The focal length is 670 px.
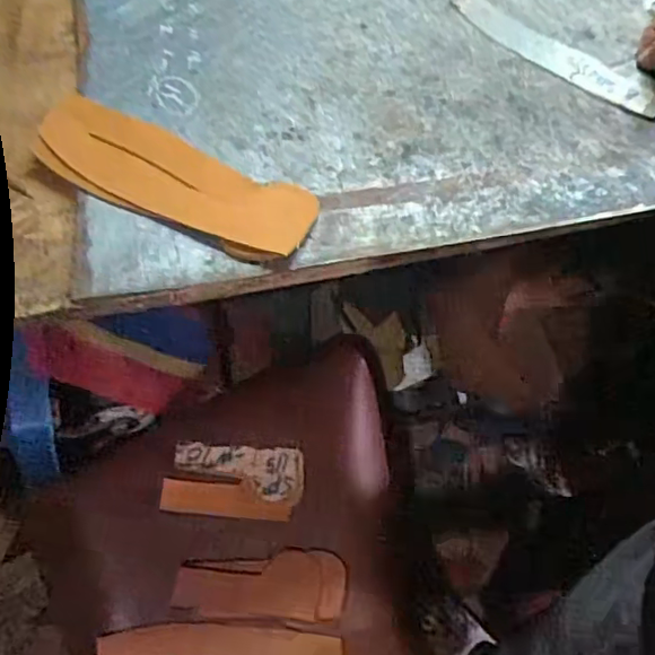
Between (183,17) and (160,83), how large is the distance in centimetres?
8.9

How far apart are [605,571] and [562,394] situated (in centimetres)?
49.9

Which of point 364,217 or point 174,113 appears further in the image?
point 174,113

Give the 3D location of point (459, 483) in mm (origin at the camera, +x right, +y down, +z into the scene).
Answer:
(257, 306, 1306)

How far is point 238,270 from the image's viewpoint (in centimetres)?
44.6

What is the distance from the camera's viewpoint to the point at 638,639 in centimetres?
48.8

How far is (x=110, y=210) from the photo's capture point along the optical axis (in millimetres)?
466

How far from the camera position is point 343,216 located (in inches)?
18.67

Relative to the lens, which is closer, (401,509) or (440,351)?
(440,351)

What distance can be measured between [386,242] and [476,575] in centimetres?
95.0

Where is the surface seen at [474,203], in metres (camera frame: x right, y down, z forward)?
(0.107, -0.090, 0.486)

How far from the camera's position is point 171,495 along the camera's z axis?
2.081 feet

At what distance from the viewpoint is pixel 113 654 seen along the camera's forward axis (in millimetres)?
580

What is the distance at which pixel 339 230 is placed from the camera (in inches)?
18.38

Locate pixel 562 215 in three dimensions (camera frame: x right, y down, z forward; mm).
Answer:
(169, -81, 479)

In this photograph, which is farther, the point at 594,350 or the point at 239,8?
the point at 594,350

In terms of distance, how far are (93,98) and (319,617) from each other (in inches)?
19.03

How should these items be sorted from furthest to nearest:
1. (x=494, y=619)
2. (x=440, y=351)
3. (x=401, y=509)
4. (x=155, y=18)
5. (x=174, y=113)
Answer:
(x=401, y=509) > (x=494, y=619) > (x=440, y=351) > (x=155, y=18) > (x=174, y=113)

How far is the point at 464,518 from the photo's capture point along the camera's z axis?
4.206 ft

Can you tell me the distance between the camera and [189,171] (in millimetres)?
487

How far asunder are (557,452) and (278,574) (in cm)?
77.5

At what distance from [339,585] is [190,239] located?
0.361 metres

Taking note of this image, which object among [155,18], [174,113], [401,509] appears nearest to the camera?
[174,113]
